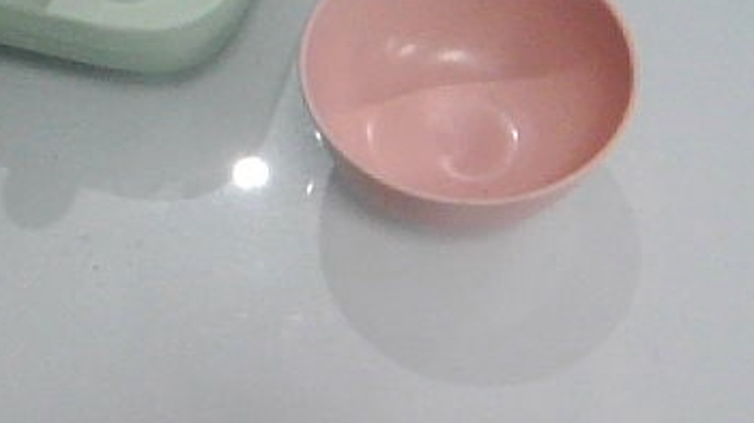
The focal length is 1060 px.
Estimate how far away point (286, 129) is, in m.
0.48
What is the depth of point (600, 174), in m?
0.47
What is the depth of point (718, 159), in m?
0.47
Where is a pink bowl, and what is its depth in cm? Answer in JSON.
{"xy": [467, 65], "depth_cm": 47.3}
